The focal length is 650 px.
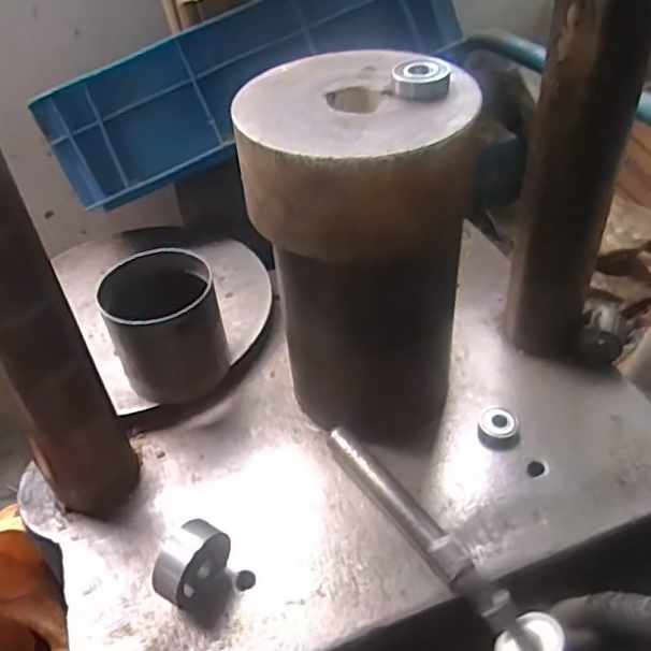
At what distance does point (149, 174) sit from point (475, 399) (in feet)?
1.277

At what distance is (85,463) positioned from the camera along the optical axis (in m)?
0.459

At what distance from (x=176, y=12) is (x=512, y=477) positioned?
1.822 feet

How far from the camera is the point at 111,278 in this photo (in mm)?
509

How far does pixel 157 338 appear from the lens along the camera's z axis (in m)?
0.490

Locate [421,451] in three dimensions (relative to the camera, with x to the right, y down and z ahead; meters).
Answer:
(0.076, 0.099, 0.514)

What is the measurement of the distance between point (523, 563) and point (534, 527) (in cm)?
2.8

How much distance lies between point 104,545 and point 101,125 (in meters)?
0.391

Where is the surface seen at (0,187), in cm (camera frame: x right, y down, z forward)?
(-16.6, -7.1, 33.3)

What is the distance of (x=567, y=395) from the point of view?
53.3 cm

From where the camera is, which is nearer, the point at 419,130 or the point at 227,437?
the point at 419,130

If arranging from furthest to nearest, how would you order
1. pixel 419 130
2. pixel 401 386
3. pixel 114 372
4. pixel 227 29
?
pixel 227 29 → pixel 114 372 → pixel 401 386 → pixel 419 130

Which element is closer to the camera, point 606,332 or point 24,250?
point 24,250

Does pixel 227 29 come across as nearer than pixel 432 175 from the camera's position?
No

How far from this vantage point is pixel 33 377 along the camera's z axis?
395 millimetres

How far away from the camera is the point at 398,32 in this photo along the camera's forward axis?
65.4 cm

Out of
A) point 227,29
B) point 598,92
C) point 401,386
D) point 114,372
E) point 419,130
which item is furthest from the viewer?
point 227,29

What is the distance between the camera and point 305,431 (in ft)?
1.736

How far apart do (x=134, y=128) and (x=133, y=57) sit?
2.55 inches

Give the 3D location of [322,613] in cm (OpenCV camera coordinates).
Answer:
(-0.2, 18.6, 42.0)

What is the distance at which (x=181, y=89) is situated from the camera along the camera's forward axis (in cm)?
64.0

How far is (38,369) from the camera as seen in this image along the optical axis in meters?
0.393

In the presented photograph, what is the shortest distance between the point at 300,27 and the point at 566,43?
1.026ft
